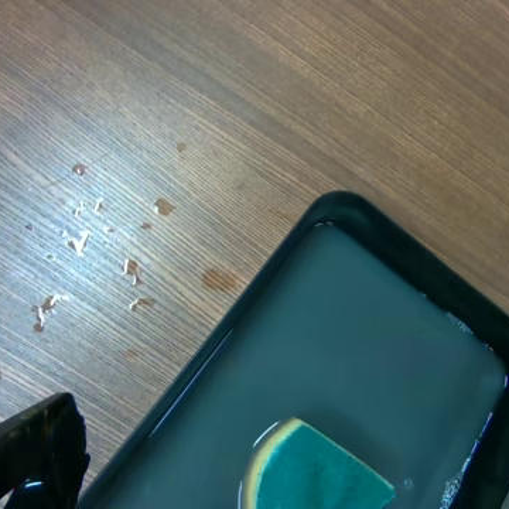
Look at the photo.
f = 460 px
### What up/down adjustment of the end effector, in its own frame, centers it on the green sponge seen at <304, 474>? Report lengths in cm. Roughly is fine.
You'd move 13 cm down.

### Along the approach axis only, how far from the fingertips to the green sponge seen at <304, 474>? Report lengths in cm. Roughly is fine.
Close to 9 cm.

